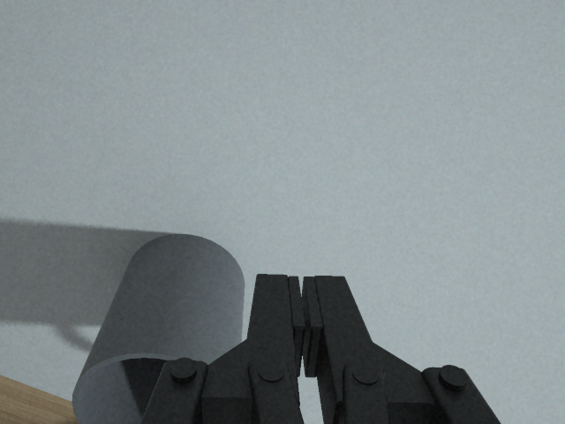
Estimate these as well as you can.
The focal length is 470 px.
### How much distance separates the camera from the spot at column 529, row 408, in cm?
38.1 cm or so.

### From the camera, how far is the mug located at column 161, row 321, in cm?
Somewhere near 22.3 cm.

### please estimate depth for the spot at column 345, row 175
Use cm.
Its depth is about 27.8 cm.

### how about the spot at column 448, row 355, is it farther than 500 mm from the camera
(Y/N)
N

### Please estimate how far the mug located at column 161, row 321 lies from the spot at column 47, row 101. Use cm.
They're about 13.7 cm apart.

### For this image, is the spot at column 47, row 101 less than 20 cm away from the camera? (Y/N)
N

